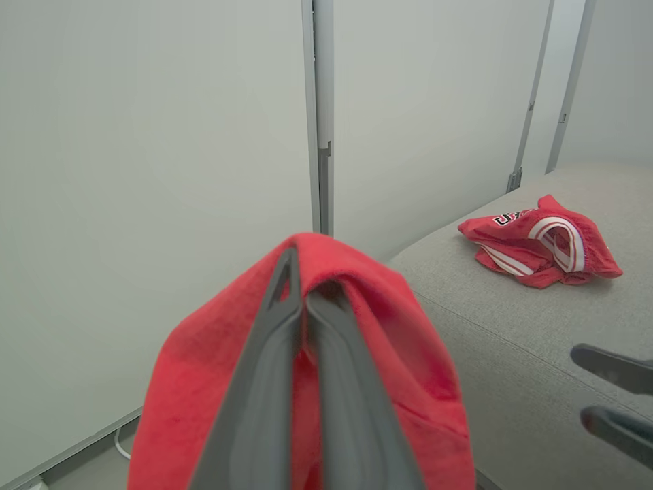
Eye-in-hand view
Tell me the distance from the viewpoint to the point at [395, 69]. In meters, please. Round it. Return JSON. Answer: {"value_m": 0.79}
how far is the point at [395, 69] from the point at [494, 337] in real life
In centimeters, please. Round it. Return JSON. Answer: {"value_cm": 65}
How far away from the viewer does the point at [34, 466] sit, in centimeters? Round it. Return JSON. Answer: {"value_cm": 57}
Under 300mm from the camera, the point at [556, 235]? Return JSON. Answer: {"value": false}
